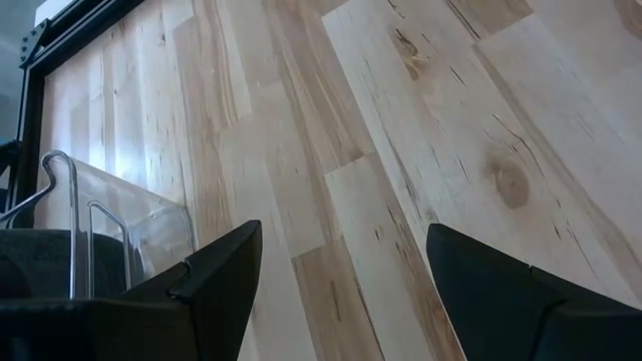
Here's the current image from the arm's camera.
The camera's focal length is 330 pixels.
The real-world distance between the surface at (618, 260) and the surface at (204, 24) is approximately 413 mm.
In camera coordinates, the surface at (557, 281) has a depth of 68 mm.
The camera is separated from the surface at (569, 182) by 182 mm.
